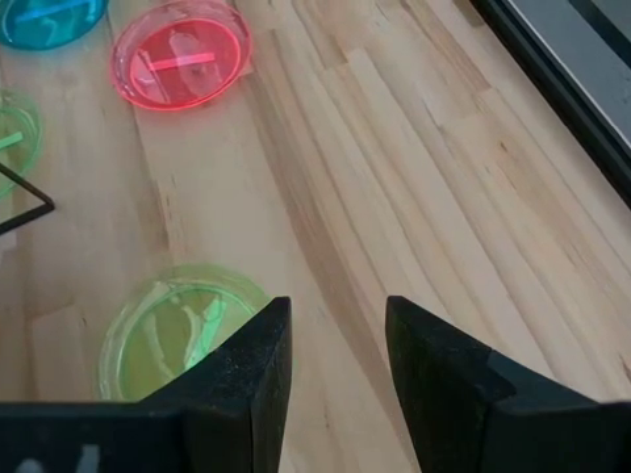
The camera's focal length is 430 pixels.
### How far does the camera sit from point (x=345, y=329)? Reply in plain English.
348 millimeters or so.

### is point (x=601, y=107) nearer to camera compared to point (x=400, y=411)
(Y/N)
N

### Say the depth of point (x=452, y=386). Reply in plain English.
70 millimeters from the camera.

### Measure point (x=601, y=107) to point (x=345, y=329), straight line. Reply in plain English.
That's roughly 310 millimeters.

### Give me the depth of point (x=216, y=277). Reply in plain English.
Estimated at 370 millimeters.

